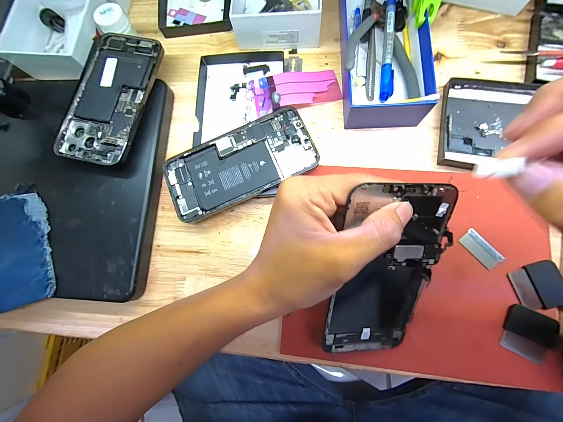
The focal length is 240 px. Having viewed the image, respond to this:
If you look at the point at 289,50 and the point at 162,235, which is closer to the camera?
the point at 162,235

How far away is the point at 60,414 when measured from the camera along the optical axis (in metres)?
0.185

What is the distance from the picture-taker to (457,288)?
0.762 ft

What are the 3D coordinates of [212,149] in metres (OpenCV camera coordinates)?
(-0.077, -0.068, 0.264)

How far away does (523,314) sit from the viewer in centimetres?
21.8

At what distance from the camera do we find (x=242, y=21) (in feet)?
0.898

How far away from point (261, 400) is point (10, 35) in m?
0.585

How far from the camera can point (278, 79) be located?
277 mm

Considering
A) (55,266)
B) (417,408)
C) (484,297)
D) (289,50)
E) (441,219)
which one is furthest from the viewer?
(417,408)

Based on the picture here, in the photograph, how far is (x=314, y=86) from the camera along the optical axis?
0.923 ft

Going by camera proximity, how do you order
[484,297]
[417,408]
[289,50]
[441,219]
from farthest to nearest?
[417,408] → [289,50] → [484,297] → [441,219]

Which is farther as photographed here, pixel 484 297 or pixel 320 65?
pixel 320 65

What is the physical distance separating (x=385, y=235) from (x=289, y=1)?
1.070 ft

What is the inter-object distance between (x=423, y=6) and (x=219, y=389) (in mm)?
527

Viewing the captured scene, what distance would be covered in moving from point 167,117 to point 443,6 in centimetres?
36.1

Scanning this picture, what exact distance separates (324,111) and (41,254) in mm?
345

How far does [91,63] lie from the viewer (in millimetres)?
276

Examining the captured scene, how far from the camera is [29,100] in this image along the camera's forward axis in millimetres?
289

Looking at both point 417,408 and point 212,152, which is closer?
point 212,152

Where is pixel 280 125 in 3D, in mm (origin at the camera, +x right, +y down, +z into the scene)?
(-1, -93, 261)

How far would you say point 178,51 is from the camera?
311mm

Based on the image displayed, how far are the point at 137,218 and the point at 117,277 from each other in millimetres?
63

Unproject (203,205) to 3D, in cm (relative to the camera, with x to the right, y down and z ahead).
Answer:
(-8.3, -0.5, 25.2)
